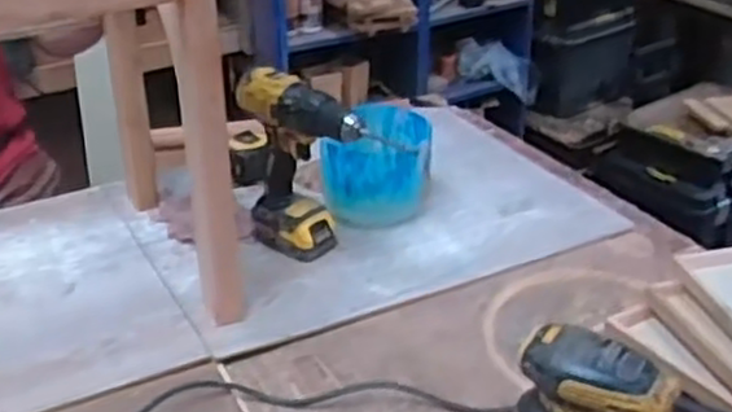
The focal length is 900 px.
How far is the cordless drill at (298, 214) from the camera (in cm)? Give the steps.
Opposite edges: (259, 67), (413, 156)
Physical span ≈ 21.7 cm
Span in pixels = √((413 - 259)² + (156 - 67)²) = 178 px
Distance = focal length × physical span / span in pixels = 900 × 21.7 / 178 = 109.7 cm
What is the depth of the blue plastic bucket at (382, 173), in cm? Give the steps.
Opposite edges: (375, 103), (375, 228)
Physical span ≈ 17.3 cm
Span in pixels = 228 - 103 = 125 px
Distance = focal length × physical span / span in pixels = 900 × 17.3 / 125 = 124.6 cm
